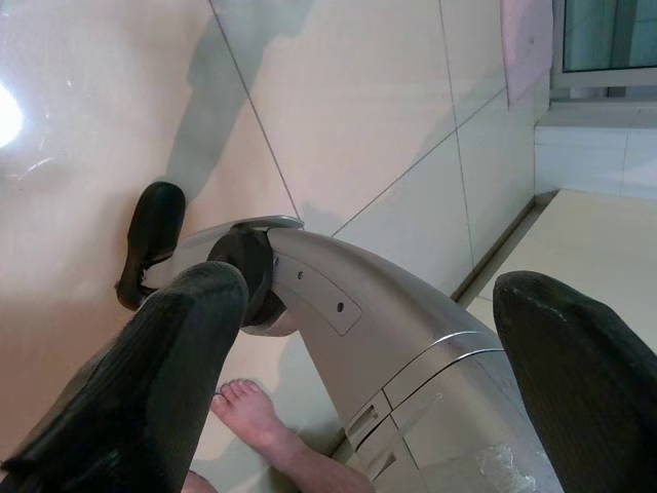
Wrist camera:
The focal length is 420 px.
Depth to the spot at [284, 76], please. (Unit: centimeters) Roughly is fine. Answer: Approx. 70 centimeters
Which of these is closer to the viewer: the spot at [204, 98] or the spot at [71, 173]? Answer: The spot at [71, 173]
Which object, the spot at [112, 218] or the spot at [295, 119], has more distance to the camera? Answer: The spot at [295, 119]
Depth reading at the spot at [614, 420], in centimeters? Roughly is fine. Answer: Approx. 7 centimeters
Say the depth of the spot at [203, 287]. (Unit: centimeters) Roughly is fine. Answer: Approx. 8 centimeters
